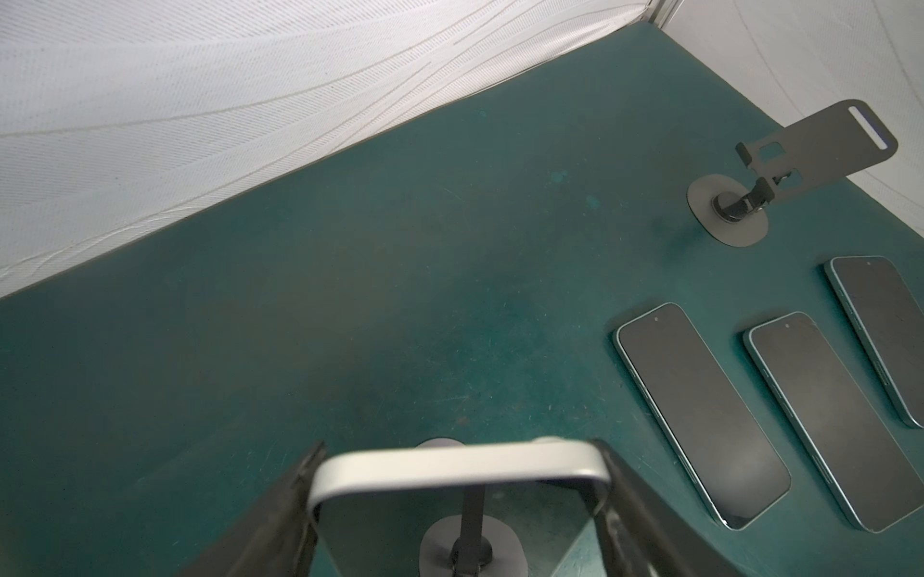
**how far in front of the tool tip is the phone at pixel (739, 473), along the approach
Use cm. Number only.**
8.7

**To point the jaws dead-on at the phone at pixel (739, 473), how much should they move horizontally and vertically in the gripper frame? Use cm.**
right: 20.6, then down: 13.8

